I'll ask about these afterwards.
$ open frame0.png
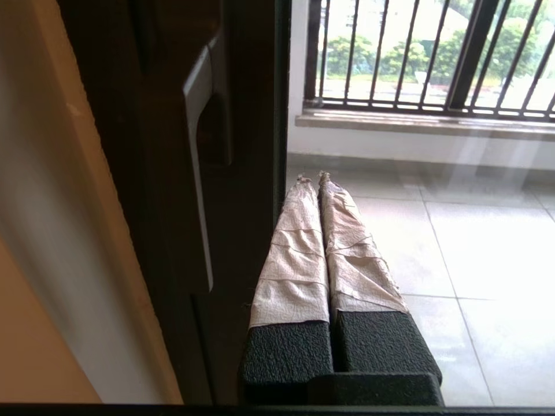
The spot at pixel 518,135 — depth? 219 cm
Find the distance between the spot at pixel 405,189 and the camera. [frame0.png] 219 cm
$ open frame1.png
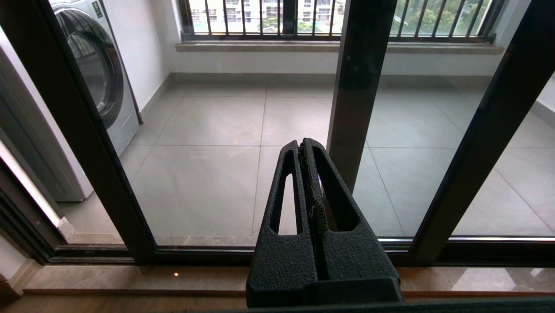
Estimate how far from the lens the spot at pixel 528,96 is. 37 cm
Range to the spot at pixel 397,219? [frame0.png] 202 cm
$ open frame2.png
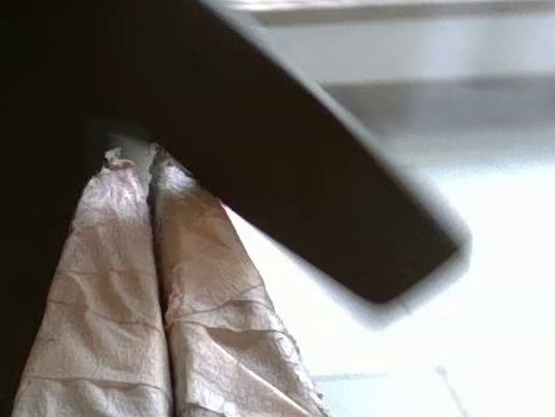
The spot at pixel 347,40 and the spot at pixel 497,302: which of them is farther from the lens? the spot at pixel 347,40
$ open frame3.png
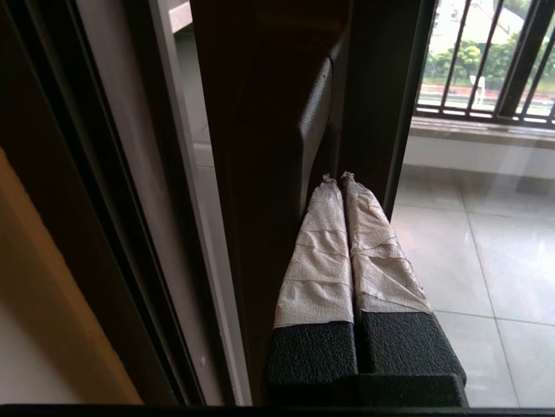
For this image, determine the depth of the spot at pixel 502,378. 131 cm
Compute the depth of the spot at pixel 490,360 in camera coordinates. 137 cm
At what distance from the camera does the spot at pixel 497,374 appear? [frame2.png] 177 cm
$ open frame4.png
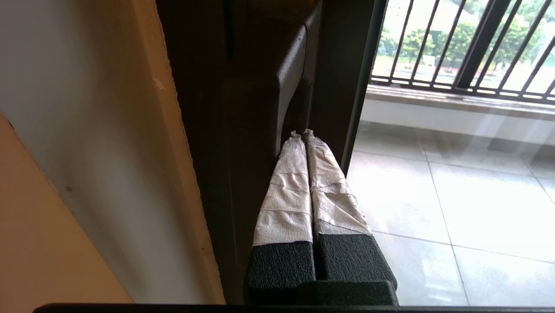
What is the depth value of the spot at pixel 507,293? 132 cm
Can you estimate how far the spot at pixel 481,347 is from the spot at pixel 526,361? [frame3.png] 16 cm
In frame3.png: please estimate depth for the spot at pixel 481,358 137 cm
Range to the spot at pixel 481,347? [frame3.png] 141 cm
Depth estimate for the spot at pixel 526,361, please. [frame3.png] 135 cm
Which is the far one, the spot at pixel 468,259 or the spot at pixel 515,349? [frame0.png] the spot at pixel 468,259
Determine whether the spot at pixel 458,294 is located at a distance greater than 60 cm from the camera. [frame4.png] yes
